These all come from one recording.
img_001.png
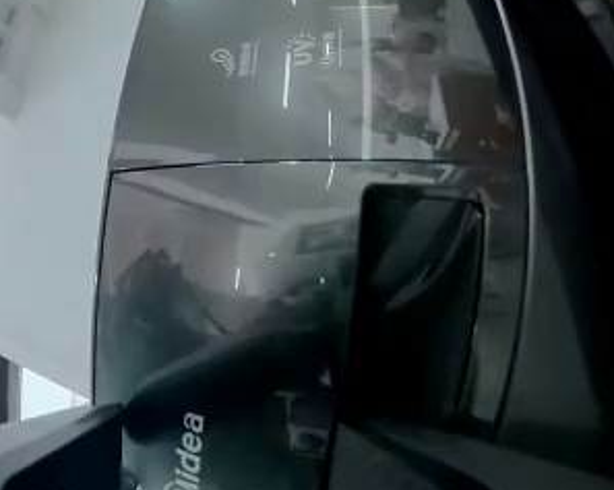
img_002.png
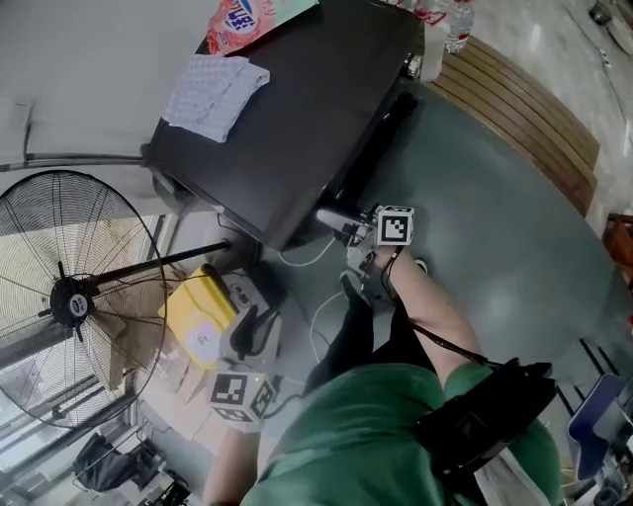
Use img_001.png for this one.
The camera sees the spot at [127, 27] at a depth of 1041 millimetres.
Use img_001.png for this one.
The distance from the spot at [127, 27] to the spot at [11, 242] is 1094 millimetres.
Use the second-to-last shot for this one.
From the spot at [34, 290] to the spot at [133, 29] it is 1184 millimetres.
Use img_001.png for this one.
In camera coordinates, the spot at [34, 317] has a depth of 923 millimetres.
